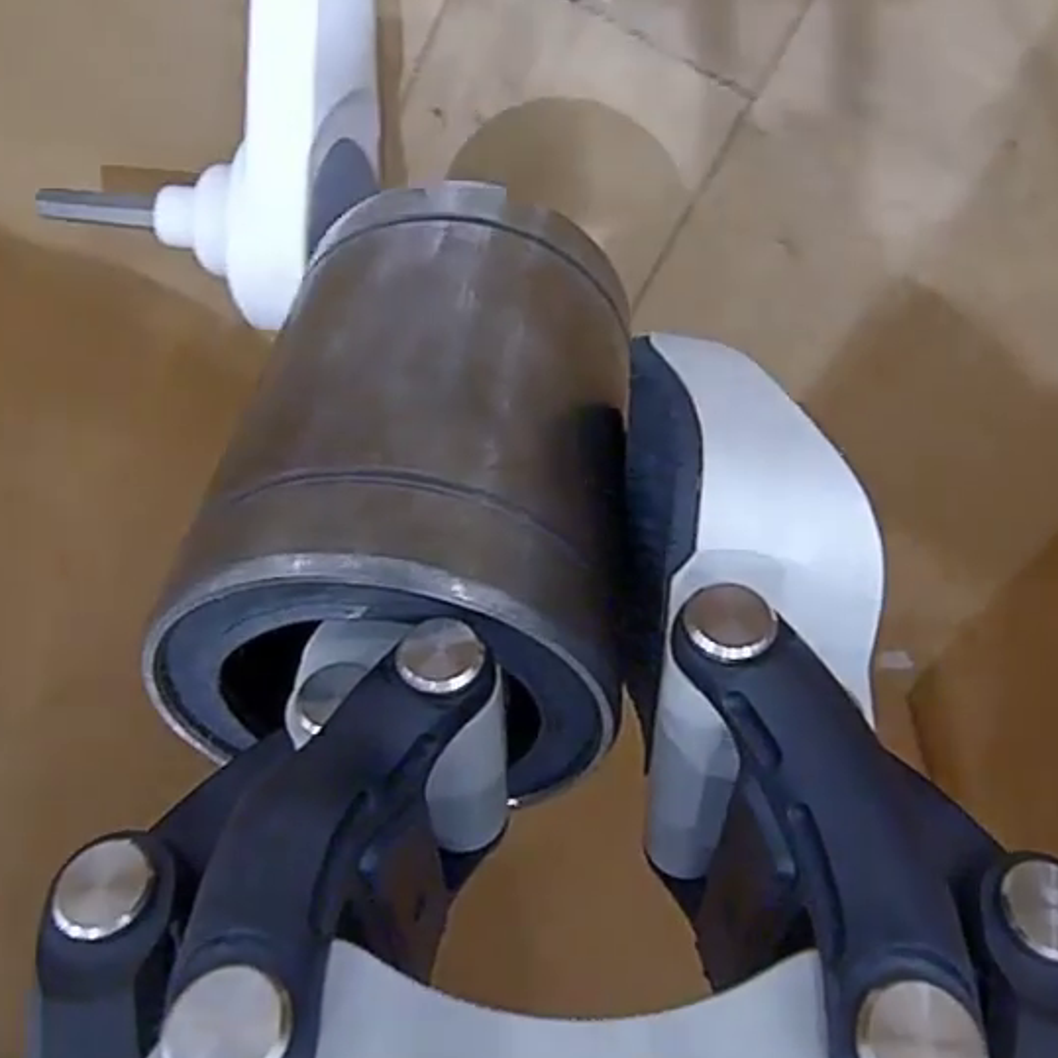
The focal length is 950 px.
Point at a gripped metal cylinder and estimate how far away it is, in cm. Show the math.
Position in the image: (423, 456)
Edge pixels: (228, 451), (621, 509)
Size in pixels = sqrt((621 - 228)^2 + (509 - 451)^2) = 397 px
Real size: about 4.3 cm
Distance = focal length * real size / size in pixels = 950 * 4.3 / 397 = 10.3 cm
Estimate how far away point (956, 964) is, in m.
0.063
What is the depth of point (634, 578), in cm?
10.8
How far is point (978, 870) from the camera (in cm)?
7.3
